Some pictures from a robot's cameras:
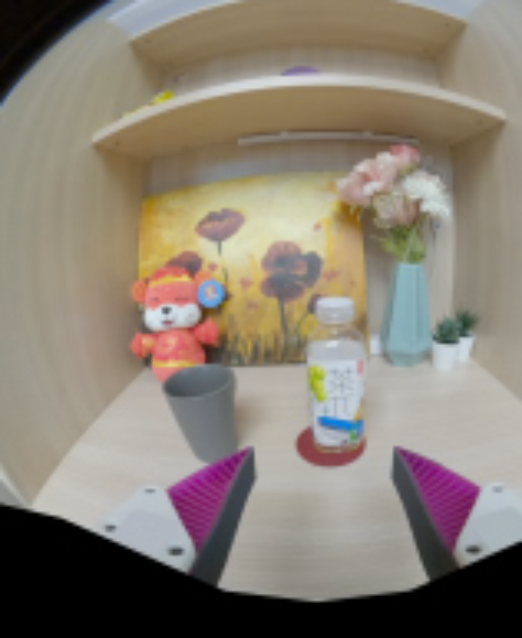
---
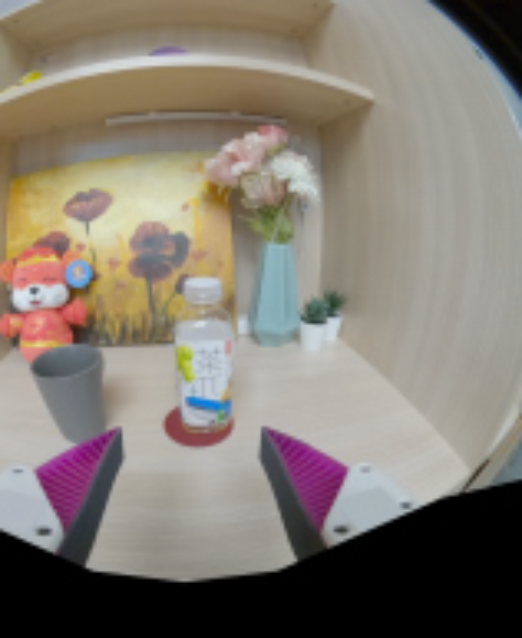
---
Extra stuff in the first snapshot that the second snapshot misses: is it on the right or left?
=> left
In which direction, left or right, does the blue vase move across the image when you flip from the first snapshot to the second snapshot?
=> left
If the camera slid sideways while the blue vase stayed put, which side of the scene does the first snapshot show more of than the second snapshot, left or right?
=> left
